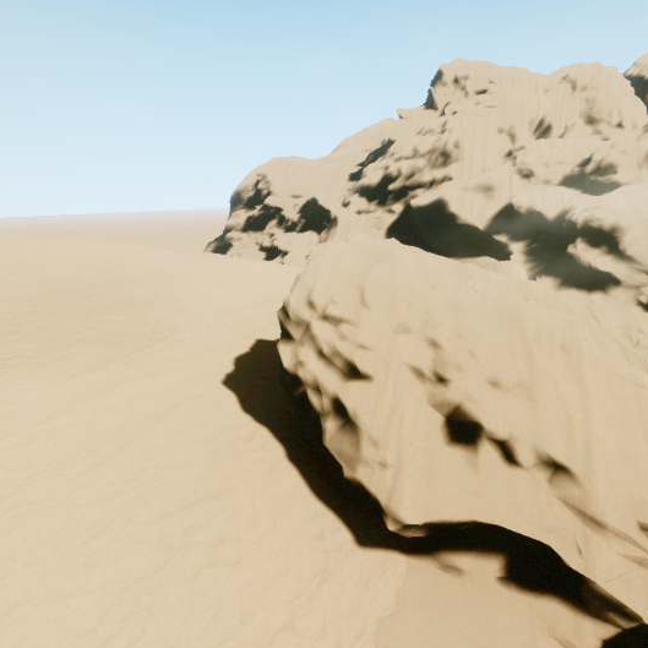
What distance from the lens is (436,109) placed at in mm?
54261

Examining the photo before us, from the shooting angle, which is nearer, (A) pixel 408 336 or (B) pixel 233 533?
(B) pixel 233 533

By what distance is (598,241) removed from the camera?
23.8 m

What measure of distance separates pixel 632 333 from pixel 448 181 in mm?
28100

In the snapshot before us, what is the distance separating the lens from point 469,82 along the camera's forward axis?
172 ft

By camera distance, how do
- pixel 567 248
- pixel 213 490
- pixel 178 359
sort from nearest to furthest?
pixel 213 490
pixel 178 359
pixel 567 248

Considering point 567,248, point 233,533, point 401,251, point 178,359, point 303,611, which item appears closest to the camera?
point 303,611

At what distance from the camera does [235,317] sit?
47.6 ft

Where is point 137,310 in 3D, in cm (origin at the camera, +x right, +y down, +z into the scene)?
(-621, -46, 1320)

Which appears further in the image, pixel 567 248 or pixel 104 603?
pixel 567 248

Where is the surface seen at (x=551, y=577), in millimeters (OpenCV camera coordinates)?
(3354, 3726, 5727)

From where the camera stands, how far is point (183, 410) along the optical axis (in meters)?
8.73

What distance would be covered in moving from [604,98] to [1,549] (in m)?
59.1

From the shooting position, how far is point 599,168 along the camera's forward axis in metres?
29.4

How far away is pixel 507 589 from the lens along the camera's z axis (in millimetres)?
5864

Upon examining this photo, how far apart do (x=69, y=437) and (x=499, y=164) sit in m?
47.3

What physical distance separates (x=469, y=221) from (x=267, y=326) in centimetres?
2715

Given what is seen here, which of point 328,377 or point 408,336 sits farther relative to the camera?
point 328,377

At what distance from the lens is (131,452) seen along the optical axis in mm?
7212

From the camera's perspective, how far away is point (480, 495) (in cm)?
573

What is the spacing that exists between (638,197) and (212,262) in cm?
2764

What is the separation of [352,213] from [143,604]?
155 feet

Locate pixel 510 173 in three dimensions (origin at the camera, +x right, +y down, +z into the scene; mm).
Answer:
(16727, -13545, 34827)
